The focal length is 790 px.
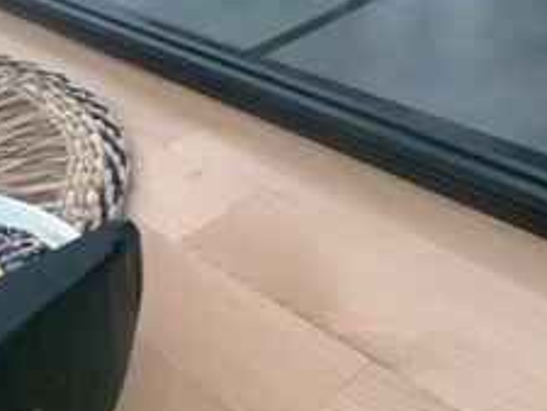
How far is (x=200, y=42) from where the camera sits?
1.658 ft

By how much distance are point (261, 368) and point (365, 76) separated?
2055mm

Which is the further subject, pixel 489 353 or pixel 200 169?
pixel 200 169

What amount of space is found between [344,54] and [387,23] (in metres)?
0.284

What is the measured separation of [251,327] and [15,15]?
394 millimetres

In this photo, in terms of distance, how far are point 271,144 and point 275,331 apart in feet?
0.473

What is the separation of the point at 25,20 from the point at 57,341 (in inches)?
21.85

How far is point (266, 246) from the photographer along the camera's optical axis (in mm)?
359

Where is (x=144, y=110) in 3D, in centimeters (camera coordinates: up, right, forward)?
(5.7, -7.6, 47.3)

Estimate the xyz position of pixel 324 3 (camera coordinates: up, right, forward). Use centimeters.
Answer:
(72.2, 18.4, 276.1)

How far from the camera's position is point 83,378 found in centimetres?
9.3

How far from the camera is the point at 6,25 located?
0.592 metres

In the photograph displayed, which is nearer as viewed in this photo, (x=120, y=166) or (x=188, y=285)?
(x=188, y=285)

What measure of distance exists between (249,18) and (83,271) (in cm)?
268.4

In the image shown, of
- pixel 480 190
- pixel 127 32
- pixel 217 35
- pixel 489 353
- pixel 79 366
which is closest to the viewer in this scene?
pixel 79 366

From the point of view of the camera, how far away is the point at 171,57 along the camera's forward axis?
492 millimetres

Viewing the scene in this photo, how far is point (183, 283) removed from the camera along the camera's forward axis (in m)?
0.343

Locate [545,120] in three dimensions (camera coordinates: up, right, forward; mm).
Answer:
(227, 727, 2040)

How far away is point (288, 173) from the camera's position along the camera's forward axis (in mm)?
409

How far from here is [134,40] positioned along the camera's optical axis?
1.683 ft

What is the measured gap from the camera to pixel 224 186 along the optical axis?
403 millimetres

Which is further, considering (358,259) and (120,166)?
(120,166)

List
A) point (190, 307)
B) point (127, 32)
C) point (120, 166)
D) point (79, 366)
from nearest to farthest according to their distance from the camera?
1. point (79, 366)
2. point (190, 307)
3. point (120, 166)
4. point (127, 32)
